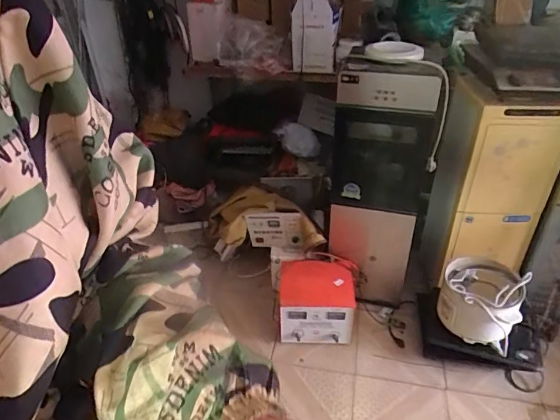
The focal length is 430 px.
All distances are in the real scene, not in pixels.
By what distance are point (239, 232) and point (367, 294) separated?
0.51 meters

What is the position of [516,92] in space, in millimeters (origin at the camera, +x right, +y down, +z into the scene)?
(530, -262, 970)

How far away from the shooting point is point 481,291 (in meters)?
1.32

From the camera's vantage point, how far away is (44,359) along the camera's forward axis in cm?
23.5

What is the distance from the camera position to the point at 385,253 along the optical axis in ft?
4.61

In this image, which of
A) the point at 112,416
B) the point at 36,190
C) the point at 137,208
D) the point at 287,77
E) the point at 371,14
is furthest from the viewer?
the point at 287,77

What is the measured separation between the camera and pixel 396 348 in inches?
56.46

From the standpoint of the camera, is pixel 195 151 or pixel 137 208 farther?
pixel 195 151

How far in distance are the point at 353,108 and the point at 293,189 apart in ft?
1.80

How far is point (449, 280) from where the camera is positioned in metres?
1.31

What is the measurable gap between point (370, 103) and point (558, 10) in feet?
1.70

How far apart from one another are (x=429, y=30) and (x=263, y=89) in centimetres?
59.6

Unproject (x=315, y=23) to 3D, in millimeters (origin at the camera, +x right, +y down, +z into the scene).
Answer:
(92, -483, 1123)

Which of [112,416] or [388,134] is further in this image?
[388,134]

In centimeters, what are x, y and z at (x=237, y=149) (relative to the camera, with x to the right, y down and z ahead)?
(-16.5, -23.3, 167.7)

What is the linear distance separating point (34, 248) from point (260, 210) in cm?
128.9

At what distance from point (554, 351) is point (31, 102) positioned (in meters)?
1.57

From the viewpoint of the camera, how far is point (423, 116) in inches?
41.20

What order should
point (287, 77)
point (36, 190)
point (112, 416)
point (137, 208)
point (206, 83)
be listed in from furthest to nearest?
point (206, 83) → point (287, 77) → point (137, 208) → point (112, 416) → point (36, 190)

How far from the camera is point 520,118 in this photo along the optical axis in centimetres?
103.8

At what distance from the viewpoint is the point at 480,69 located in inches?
40.58

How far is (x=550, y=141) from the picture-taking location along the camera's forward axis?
1070 mm

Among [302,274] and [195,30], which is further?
[195,30]
